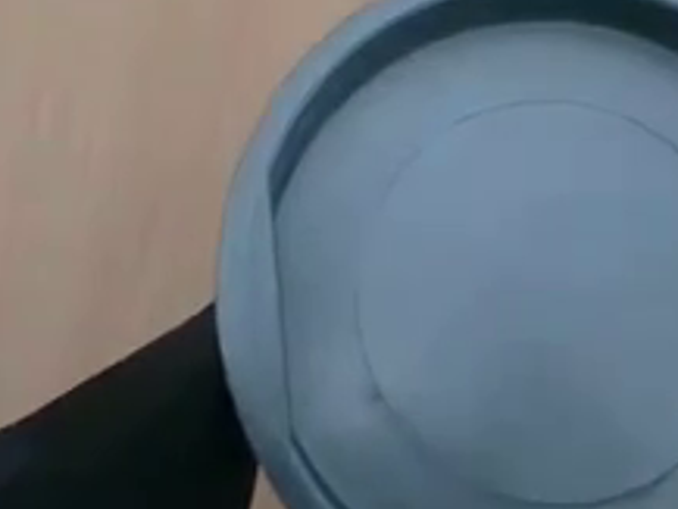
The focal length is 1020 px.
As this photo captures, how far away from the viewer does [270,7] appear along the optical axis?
0.240 m

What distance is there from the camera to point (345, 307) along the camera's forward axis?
10.3 centimetres

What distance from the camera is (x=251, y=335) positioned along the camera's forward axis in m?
0.095

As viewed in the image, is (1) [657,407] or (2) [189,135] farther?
(2) [189,135]

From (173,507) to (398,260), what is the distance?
0.110 feet

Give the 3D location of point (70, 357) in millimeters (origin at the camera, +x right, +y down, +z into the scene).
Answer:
(-56, 21, 228)

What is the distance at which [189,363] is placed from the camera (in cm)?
9.0

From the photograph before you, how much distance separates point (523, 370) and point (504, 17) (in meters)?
0.036

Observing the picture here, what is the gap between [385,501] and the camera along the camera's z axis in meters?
0.101

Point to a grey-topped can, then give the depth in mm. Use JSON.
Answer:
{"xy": [560, 304], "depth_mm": 101}

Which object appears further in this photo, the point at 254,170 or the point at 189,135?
the point at 189,135

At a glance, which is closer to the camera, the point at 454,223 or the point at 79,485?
the point at 79,485

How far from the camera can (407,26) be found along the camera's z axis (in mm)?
103

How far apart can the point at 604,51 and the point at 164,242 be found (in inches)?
5.72

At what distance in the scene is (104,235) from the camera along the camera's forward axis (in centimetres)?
23.3

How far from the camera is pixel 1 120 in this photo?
0.240 metres

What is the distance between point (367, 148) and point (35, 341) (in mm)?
146

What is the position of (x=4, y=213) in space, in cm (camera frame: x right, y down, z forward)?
(-7.3, -1.0, 23.6)
